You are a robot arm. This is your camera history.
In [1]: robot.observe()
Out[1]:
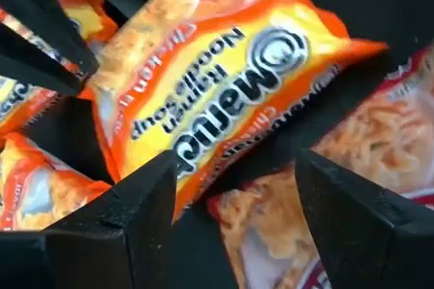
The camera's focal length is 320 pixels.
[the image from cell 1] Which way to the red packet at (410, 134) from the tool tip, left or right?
Right.
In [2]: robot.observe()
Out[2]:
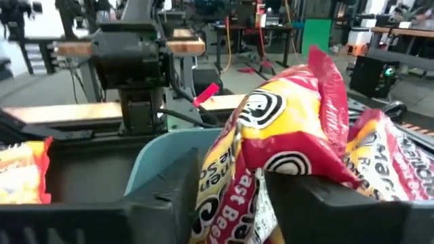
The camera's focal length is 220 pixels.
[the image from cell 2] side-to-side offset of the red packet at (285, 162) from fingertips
Right 1.3 centimetres.
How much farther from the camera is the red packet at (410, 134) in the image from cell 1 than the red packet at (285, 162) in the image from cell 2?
2.3 centimetres.
